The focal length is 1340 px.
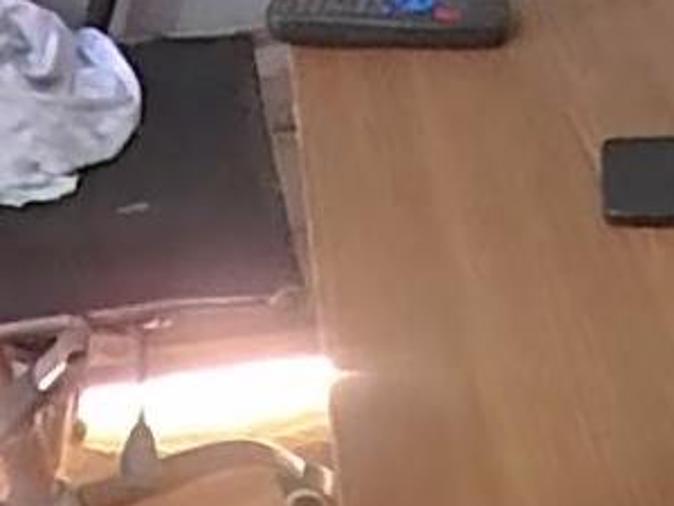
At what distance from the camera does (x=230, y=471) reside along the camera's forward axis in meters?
1.425

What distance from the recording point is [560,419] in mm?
508

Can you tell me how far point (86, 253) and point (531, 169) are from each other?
1.583ft

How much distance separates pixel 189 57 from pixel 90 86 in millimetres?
101

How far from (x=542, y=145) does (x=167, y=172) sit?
0.520 metres

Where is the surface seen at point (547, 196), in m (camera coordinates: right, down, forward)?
(0.098, -0.026, 0.628)

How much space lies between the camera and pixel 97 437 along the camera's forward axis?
1.637 meters

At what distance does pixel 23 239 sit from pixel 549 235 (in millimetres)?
560

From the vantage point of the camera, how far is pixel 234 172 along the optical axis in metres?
1.094

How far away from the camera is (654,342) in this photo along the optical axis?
540mm

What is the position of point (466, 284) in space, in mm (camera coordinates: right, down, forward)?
(57, 14, 592)

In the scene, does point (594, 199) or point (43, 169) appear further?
point (43, 169)

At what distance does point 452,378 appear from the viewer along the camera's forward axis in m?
0.541

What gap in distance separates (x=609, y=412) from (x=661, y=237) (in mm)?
135

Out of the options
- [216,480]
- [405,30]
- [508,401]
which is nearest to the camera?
[508,401]

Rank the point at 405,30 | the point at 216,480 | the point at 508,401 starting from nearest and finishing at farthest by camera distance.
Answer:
the point at 508,401 < the point at 405,30 < the point at 216,480

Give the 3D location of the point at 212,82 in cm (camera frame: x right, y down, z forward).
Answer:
(-11.4, -15.6, 123.3)

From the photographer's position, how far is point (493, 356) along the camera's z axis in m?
0.547

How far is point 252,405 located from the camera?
155.4 centimetres

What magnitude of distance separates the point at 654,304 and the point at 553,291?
42mm

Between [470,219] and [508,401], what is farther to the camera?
[470,219]

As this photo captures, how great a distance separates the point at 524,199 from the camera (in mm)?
628

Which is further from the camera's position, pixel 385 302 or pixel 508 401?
pixel 385 302
